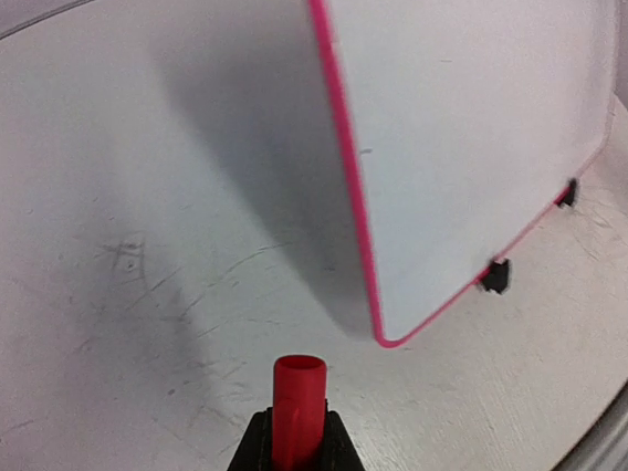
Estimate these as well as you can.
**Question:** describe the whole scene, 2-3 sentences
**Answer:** A pale, scuffed surface fills most of the view, with a soft shadow across it. A white panel with a pink border and rounded corner is at the upper right, with two small black pieces along its lower edge. At the bottom, black gripper fingers are around a red cylindrical object.

**Question:** Compare the spot at pixel 273,41 with the spot at pixel 75,313: which one is closer to the camera?
**Answer:** the spot at pixel 75,313

**Question:** Is the separation between the spot at pixel 463,293 and the camera under 600mm? Yes or no?
**Answer:** yes

**Question:** distance from camera to the spot at pixel 548,427 in millimeters?
**Answer:** 270mm

**Question:** What's the camera's distance to the red cap at 299,389 in millimeters?
**Answer:** 72mm

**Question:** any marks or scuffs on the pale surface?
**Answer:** Yes, there are faint scuffs and smudges on it.

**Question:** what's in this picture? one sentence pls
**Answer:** A red cylindrical object sits between black gripper fingers, near a white panel with a pink edge on a scuffed pale surface.

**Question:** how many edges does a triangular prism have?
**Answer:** Nine edges

